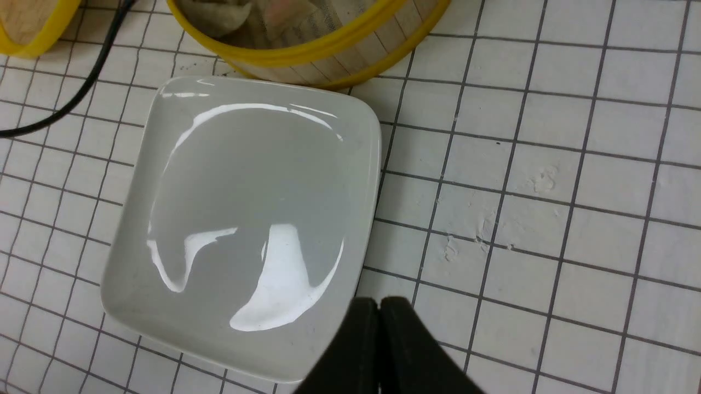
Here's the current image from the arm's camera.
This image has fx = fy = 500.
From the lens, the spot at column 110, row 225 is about 51.0cm away.
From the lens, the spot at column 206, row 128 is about 47.1cm away.
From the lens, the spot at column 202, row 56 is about 49.5cm away.
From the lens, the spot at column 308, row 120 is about 42.8cm away.
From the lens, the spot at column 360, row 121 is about 39.6cm away.
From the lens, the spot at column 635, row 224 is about 34.1cm away.
